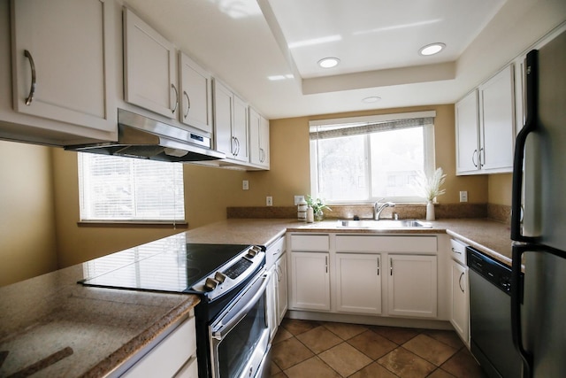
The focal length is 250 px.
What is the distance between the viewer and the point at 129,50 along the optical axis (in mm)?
1124

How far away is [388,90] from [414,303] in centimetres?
187

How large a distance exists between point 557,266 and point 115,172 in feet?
13.3

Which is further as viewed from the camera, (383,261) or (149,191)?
(149,191)

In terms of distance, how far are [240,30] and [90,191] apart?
335cm

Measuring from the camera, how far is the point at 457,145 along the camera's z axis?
2607 mm

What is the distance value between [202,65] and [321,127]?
1.64 m

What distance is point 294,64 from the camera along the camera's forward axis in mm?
2020

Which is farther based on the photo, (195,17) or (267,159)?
(267,159)

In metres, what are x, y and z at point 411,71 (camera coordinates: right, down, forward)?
(1.09, -1.00, 2.17)

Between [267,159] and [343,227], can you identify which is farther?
[267,159]

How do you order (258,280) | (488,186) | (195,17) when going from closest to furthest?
(195,17) < (258,280) < (488,186)

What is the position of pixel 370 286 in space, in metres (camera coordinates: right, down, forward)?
(0.77, 0.86, 2.24)

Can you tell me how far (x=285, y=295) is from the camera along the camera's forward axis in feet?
7.65

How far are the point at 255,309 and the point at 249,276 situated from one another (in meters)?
0.25

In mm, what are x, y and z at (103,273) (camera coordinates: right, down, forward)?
(-846, 395, 1198)

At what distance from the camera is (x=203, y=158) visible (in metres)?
1.88

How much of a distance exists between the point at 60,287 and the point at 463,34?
2.67 meters

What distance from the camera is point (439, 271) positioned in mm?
2131

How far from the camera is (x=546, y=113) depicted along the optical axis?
0.82 meters

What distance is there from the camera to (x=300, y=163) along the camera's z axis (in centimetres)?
300

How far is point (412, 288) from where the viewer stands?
2182 millimetres

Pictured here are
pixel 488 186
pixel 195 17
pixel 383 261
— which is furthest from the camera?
pixel 488 186
